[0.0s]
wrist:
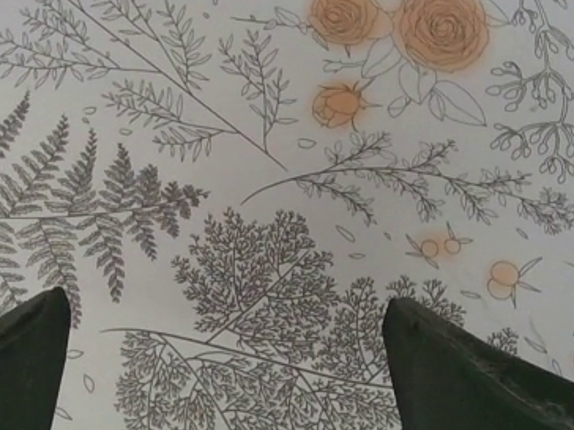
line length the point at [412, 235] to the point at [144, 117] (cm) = 11.5
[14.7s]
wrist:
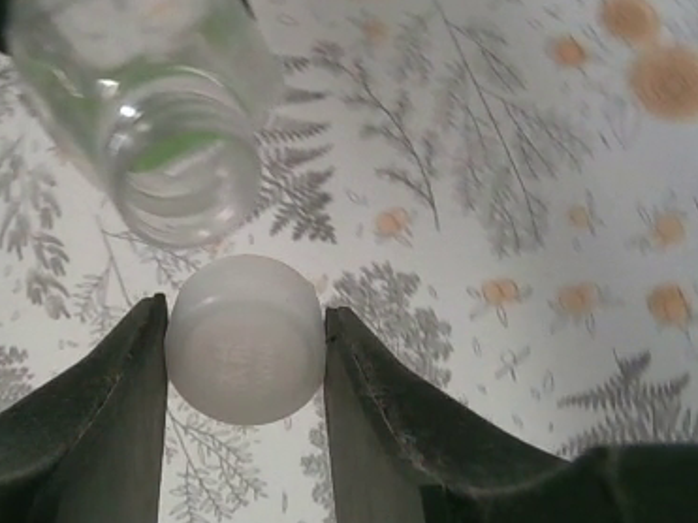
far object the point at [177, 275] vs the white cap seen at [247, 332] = point at [177, 275]
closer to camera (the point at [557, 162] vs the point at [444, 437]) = point at [444, 437]
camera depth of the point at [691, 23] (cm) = 40.6
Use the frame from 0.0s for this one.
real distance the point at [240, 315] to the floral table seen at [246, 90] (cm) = 9.0
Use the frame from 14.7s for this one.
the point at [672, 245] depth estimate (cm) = 37.8
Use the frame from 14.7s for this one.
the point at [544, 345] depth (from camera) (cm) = 36.7
